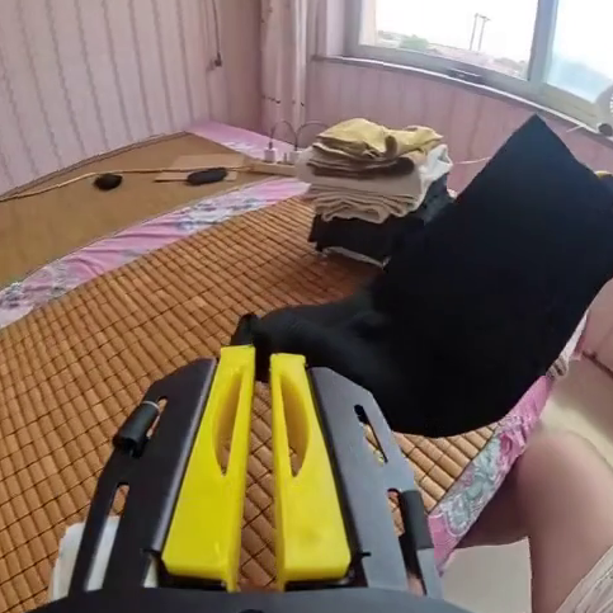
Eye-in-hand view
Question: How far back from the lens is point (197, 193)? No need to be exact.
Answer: 128 centimetres

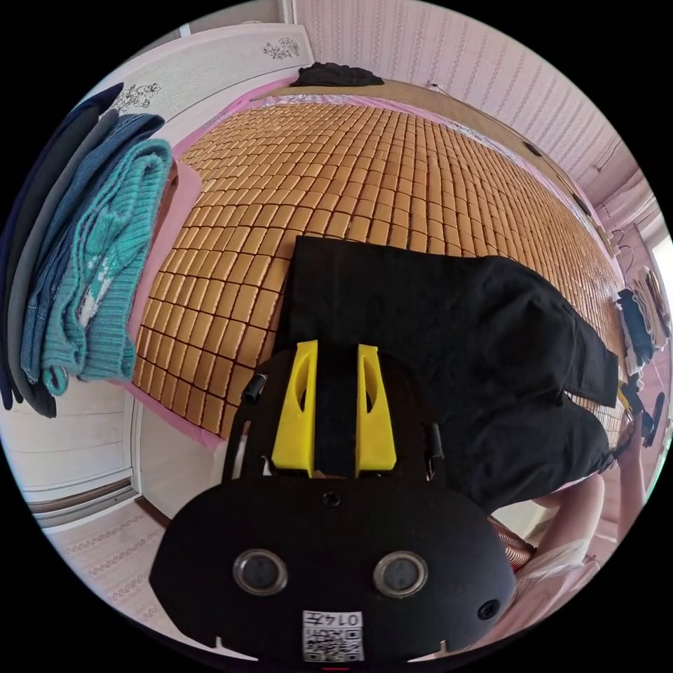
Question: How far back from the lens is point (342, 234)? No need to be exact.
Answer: 23 centimetres

